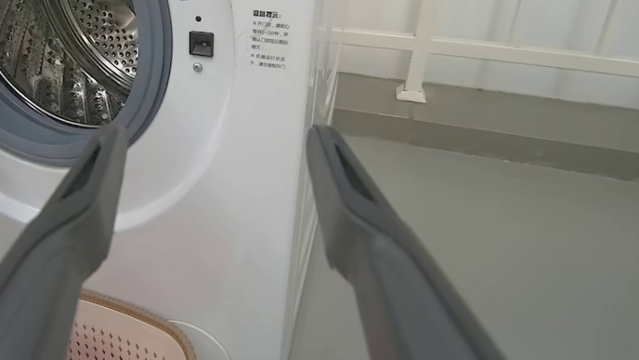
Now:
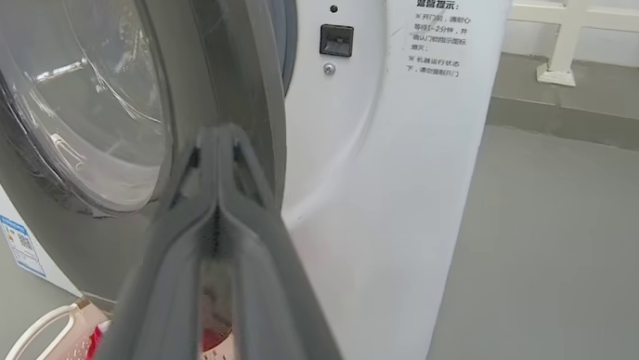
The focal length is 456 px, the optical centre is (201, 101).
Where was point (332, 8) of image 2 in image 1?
[197, 18]
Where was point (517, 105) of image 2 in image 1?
[378, 118]
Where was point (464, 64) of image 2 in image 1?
[288, 59]
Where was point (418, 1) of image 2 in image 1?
[254, 12]
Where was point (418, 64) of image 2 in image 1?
[257, 60]
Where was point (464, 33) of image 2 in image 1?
[286, 35]
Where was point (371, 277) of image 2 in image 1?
[237, 241]
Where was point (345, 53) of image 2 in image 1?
[209, 54]
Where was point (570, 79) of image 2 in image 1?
[422, 97]
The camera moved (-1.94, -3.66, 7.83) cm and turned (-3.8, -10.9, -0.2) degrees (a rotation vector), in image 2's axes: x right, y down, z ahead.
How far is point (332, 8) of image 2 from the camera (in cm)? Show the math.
In image 1: (197, 18)
Lens distortion: small
Without the rotation = (197, 18) rotated by (3.8, 10.9, 0.2) degrees = (286, -15)
Parallax in x = 286 − 332 = -46 px
Pixels from centre = 286 − 201 = 85 px
Depth = (focal length × move right − pixels from centre × move ahead) ÷ parallax = (456 × (-1.94) − 85 × 7.83) ÷ (-46) = (-884.64 − 665.55) ÷ (-46) = -1550.19 ÷ (-46) = 33.7 cm
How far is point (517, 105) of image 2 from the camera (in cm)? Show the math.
In image 1: (378, 118)
Lens distortion: small
Without the rotation = (378, 118) rotated by (3.8, 10.9, 0.2) degrees = (487, 89)
Parallax in x = 487 − 517 = -30 px
Pixels from centre = 487 − 201 = 286 px
Depth = (focal length × move right − pixels from centre × move ahead) ÷ parallax = (456 × (-1.94) − 286 × 7.83) ÷ (-30) = (-884.64 − 2239.38) ÷ (-30) = -3124.02 ÷ (-30) = 104.1 cm
